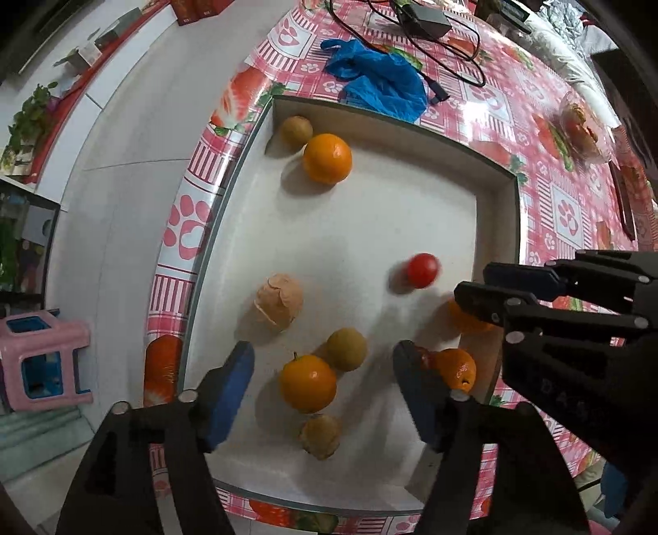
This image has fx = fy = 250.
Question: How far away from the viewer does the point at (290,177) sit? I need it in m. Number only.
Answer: 0.177

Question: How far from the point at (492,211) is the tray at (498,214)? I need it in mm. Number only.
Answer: 8

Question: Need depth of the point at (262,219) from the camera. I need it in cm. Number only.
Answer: 17.5

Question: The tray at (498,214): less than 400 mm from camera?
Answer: Yes

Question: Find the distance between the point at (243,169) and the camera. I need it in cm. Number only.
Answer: 15.2

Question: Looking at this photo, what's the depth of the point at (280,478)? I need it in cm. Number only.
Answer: 15.5

